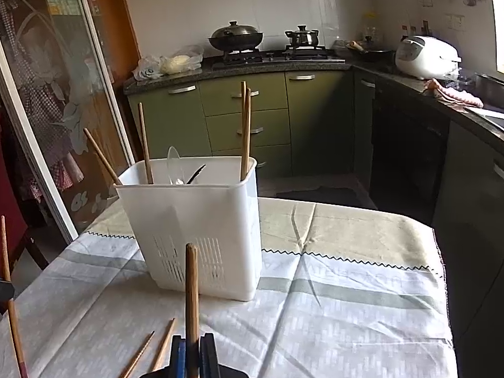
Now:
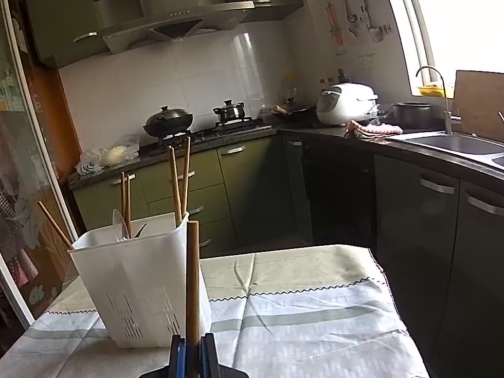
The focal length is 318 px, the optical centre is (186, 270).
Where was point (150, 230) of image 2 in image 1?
[209, 176]
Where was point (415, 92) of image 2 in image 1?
[501, 69]
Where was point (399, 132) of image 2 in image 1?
[479, 105]
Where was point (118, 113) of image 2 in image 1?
[182, 22]
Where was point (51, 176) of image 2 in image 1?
[105, 80]
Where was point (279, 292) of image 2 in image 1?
[335, 257]
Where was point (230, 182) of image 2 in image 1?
[294, 108]
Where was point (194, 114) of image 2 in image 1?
[264, 33]
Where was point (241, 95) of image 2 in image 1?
[316, 22]
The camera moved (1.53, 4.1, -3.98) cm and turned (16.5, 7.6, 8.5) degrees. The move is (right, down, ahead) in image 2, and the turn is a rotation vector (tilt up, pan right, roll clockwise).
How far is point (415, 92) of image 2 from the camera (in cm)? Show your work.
Same point in image 1: (501, 69)
Lens distortion: too large to triangulate
Depth ~ 105.6 cm
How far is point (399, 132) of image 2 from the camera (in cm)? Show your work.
Same point in image 1: (479, 105)
Lens distortion: too large to triangulate
Depth ~ 91.1 cm
